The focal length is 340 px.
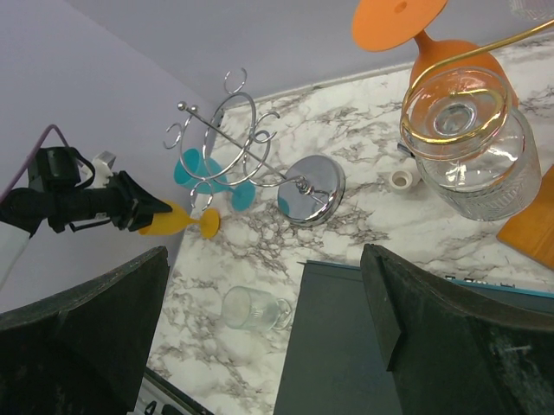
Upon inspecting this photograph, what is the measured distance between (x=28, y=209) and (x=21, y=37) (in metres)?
0.401

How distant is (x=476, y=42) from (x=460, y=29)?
0.123ft

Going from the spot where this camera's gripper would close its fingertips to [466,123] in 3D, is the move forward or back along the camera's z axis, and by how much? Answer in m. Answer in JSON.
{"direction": "forward", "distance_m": 0.032}

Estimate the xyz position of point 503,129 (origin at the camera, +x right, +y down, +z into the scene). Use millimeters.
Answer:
(119, -43, 179)

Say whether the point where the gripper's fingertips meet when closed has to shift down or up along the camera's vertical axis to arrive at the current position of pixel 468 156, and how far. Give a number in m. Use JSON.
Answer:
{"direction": "up", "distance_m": 0.050}

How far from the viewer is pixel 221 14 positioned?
65.0 centimetres

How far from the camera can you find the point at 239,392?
0.621m

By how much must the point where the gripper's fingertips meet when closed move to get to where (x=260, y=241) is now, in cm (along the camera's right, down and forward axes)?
(-3.3, 4.7, 56.5)

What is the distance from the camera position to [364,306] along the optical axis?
1.587 ft

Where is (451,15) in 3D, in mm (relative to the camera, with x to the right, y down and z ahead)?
(268, -304, 522)

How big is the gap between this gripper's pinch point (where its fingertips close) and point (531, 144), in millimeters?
176

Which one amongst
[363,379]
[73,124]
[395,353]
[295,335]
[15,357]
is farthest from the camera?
[73,124]

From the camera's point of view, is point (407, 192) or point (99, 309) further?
point (407, 192)

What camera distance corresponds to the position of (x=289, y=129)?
77.7cm

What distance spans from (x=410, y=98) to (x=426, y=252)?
351mm

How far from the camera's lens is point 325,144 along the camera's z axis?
0.693 m

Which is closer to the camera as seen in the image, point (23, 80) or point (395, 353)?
point (395, 353)

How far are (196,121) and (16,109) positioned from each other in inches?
16.56

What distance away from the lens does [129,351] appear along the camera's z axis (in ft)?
0.364

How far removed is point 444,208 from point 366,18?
0.341 metres

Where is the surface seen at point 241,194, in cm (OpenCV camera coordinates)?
(-8.9, -3.5, 79.8)

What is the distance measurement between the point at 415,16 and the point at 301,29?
0.471 m

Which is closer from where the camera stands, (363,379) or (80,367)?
(80,367)

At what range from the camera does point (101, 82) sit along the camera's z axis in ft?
2.535

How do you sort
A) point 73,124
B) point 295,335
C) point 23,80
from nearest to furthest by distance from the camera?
point 295,335
point 23,80
point 73,124

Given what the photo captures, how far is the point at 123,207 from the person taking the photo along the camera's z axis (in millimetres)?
626

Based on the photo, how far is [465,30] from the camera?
0.542m
